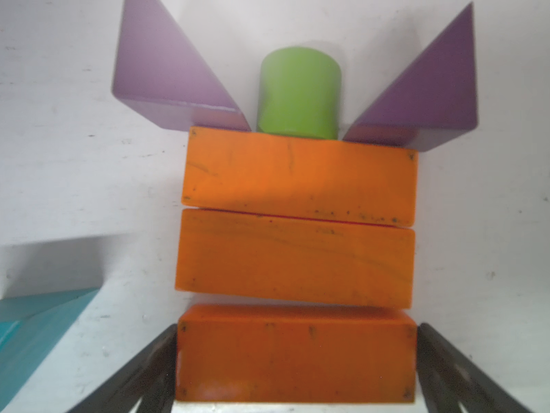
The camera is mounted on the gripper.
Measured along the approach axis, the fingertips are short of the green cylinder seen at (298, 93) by 3.5 cm.
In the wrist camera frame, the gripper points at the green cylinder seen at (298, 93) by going up.
